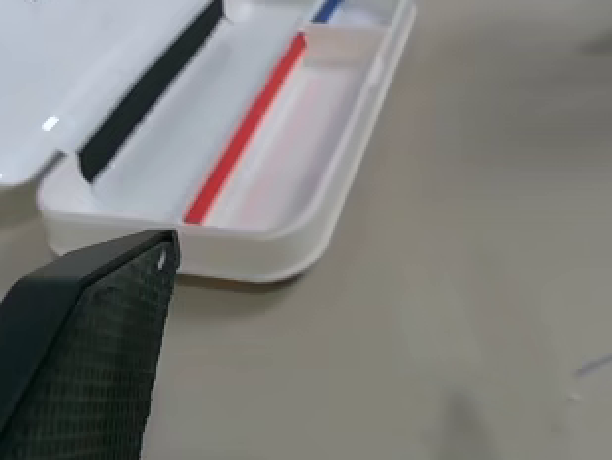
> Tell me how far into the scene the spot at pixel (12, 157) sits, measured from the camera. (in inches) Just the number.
9.6
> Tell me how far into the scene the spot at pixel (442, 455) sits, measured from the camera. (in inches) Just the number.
7.3
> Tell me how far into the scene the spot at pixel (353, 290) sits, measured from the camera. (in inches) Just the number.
8.9
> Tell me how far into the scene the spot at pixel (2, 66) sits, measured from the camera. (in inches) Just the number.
9.7
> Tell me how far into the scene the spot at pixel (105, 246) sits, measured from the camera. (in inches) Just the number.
3.8
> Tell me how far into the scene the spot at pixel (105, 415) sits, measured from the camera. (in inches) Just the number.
3.1
